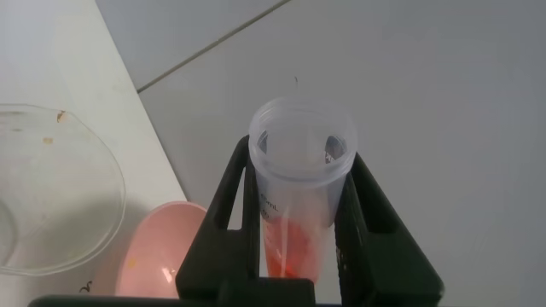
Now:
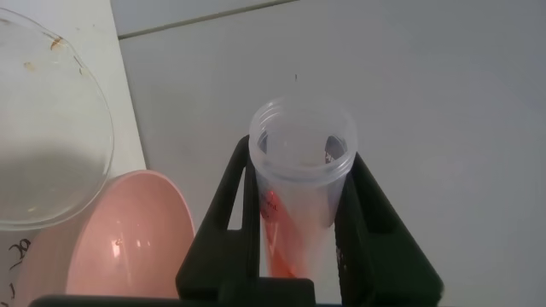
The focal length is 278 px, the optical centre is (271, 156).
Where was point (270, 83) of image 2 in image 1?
[273, 92]
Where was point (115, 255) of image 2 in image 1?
[169, 281]
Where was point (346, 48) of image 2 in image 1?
[337, 36]
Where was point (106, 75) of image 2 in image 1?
[132, 125]
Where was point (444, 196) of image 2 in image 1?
[486, 160]
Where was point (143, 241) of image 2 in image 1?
hidden
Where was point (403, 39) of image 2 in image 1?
[393, 10]
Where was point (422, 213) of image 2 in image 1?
[466, 183]
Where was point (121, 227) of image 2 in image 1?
[168, 255]
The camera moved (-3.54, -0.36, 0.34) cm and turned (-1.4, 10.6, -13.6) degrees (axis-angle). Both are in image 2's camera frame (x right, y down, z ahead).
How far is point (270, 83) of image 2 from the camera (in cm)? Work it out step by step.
In image 1: (273, 92)
Lens distortion: small
Corrected for the turn = (273, 92) rotated by (1.4, -10.6, 13.6) degrees = (238, 80)
Shift in x = 238 - 270 = -32 px
Pixels from centre = 238 - 271 = -33 px
Depth = (focal length · move right - pixels from centre · move ahead) / shift = (278 · (-3.54) - (-33) · 0.34) / (-32) = (-984.12 - (-11.22)) / (-32) = -972.9 / (-32) = 30.4 cm
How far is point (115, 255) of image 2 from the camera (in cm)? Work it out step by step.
In image 1: (169, 281)
Lens distortion: small
Corrected for the turn = (169, 281) rotated by (1.4, -10.6, 13.6) degrees = (78, 249)
Shift in x = 78 - 115 = -37 px
Pixels from centre = 78 - 271 = -193 px
Depth = (focal length · move right - pixels from centre · move ahead) / shift = (278 · (-3.54) - (-193) · 0.34) / (-37) = (-984.12 - (-65.62)) / (-37) = -918.5 / (-37) = 24.8 cm
